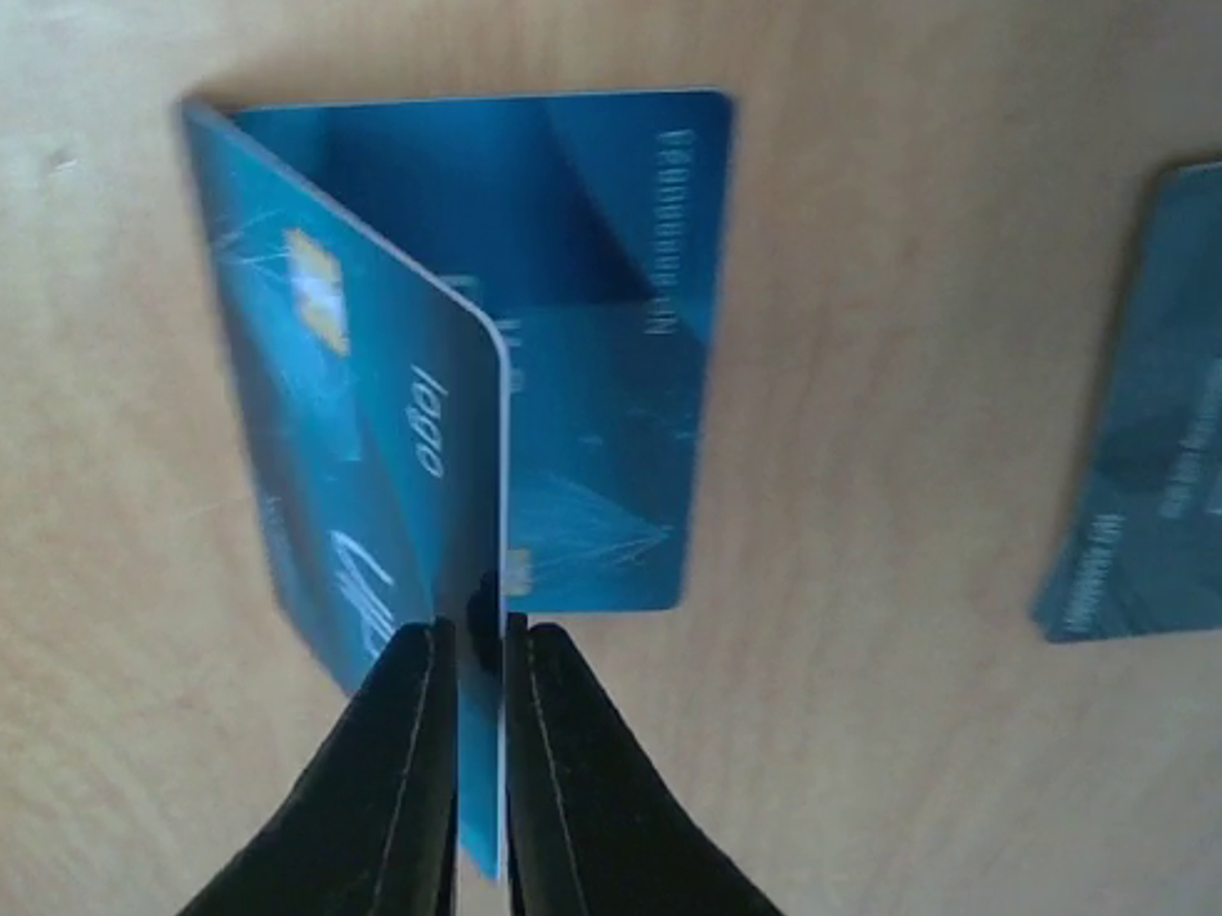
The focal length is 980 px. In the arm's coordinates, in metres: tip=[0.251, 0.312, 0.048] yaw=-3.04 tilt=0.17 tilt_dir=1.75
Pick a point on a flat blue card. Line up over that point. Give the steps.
Flat blue card: pixel (618, 332)
Where the gripper would land: (479, 670)
Offset right in the picture: about 0.016 m
Offset up in the picture: about 0.013 m
Picture right, in the arm's axes = (cos(yaw), sin(yaw)) = (cos(-3.04), sin(-3.04)) = (-0.995, -0.101)
Picture up, in the arm's axes = (-sin(yaw), cos(yaw)) = (0.101, -0.995)
Move = offset right * picture right + offset up * picture up = 0.016 * (-0.995, -0.101) + 0.013 * (0.101, -0.995) = (-0.015, -0.015) m
Goal = tip + move = (0.251, 0.312) + (-0.015, -0.015) = (0.236, 0.297) m
Distance to move = sqrt((-0.015)^2 + (-0.015)^2) = 0.021 m
Lined up before moving (within 0.02 m)? 0.021 >= 0.02, so no
